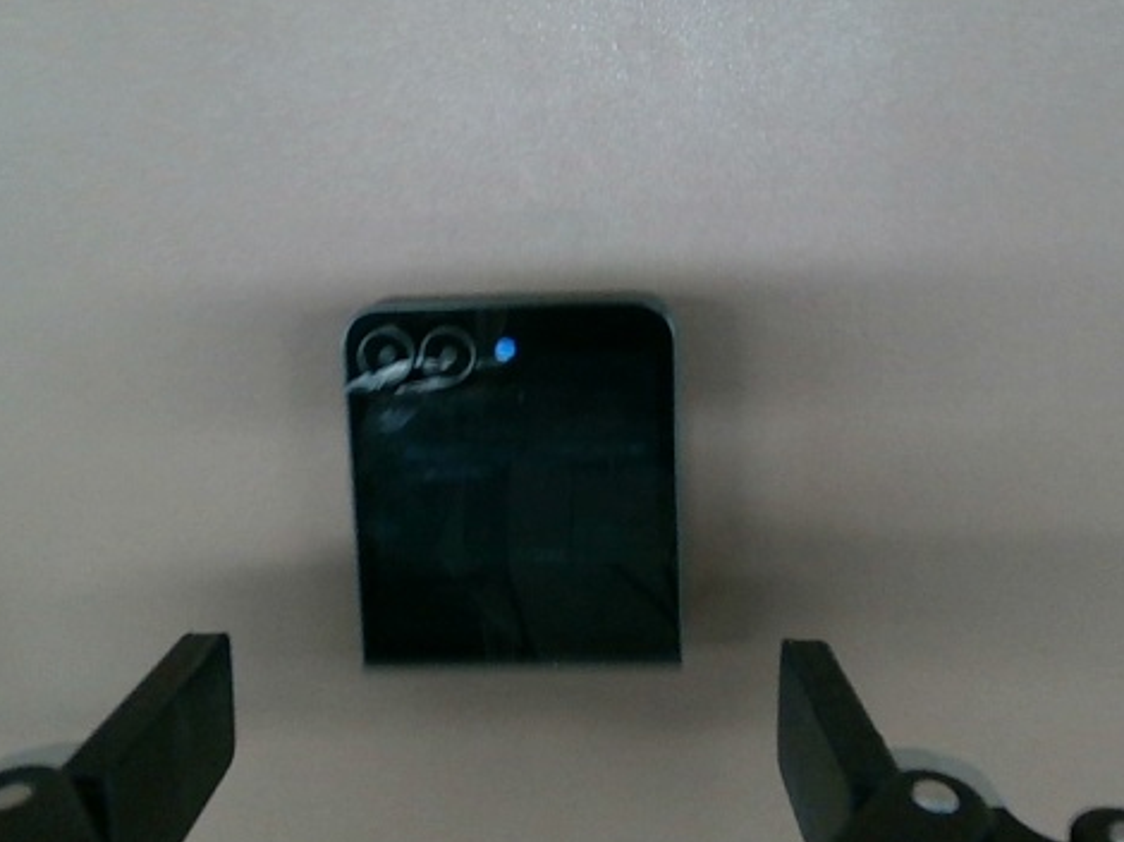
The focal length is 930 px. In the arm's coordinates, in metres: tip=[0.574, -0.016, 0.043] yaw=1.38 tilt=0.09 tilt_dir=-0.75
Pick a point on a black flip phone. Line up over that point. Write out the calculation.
Black flip phone: pixel (508, 419)
Where the gripper would land: (524, 583)
Gap right in the image ~ -0.003 m
Gap up in the image ~ 0.035 m
Image right, in the arm's axes = (cos(yaw), sin(yaw)) = (cos(1.38), sin(1.38)) = (0.190, 0.982)
Image up, in the arm's axes = (-sin(yaw), cos(yaw)) = (-0.982, 0.190)
Move = gap right * image right + gap up * image up = -0.003 * (0.190, 0.982) + 0.035 * (-0.982, 0.190) = (-0.035, 0.004) m
Target = tip + move = (0.574, -0.016) + (-0.035, 0.004) = (0.539, -0.012) m
Length of the move = sqrt((-0.035)**2 + 0.004**2) = 0.035 m
Lined up to begin with (within 0.02 m)? 0.035 >= 0.02, so no
